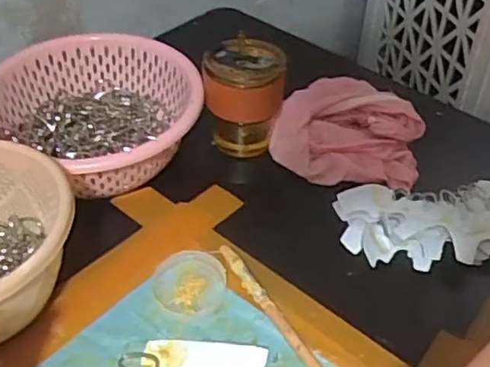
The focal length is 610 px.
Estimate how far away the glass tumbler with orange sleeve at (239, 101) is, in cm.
66.0
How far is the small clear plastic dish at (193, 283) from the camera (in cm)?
53.3
